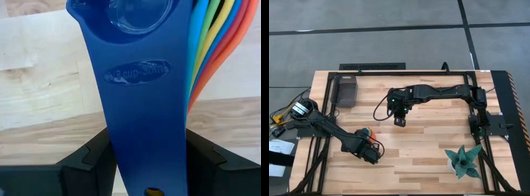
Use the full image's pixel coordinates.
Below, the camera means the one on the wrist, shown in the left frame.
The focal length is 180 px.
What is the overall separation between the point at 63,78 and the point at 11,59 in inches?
1.91

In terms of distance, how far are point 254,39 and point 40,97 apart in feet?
0.60

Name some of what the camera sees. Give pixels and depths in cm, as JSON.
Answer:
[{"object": "dark blue handle", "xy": [147, 125], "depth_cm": 7.1}]

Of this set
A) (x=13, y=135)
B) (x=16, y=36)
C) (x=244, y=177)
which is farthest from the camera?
(x=13, y=135)

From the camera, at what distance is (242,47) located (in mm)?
140

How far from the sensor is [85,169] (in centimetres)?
5.2

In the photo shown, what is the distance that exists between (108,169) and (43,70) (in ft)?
0.38

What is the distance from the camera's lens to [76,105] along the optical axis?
0.516 ft

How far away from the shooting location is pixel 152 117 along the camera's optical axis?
0.227 feet

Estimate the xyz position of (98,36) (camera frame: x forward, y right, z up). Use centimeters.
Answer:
(6.3, -1.2, 2.2)

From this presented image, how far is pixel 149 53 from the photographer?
6.1 cm

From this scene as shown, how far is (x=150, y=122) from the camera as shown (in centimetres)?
7.0

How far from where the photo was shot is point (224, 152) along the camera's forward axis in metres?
0.07

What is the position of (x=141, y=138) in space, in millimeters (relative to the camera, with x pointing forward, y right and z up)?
(74, 4, -17)

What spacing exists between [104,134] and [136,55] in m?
0.04

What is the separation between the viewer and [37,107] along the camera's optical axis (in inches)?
6.27

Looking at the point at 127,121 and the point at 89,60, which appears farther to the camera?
the point at 89,60
